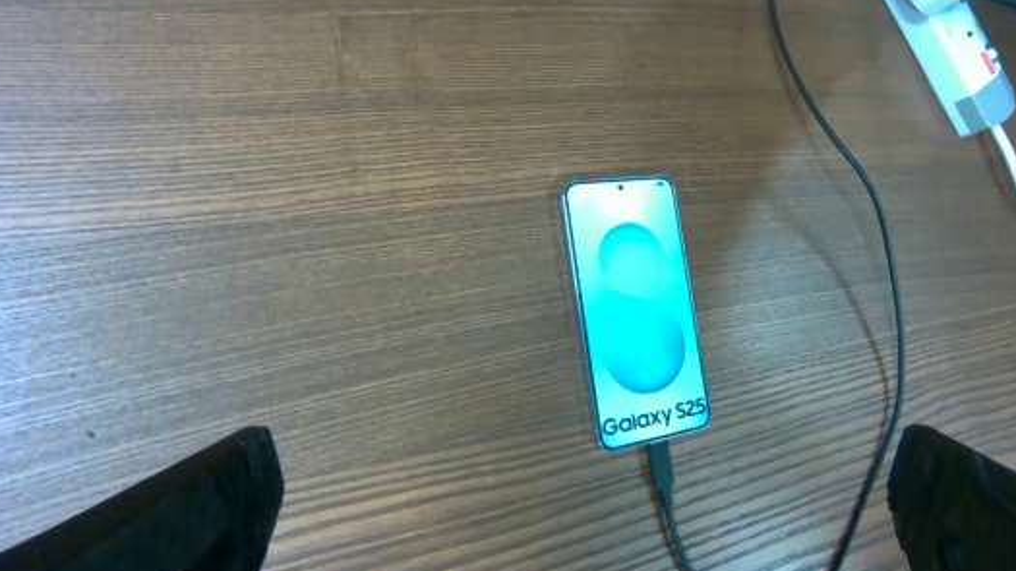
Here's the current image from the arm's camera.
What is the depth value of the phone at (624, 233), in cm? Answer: around 35.1 centimeters
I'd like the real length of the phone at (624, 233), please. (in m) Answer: around 0.143 meters
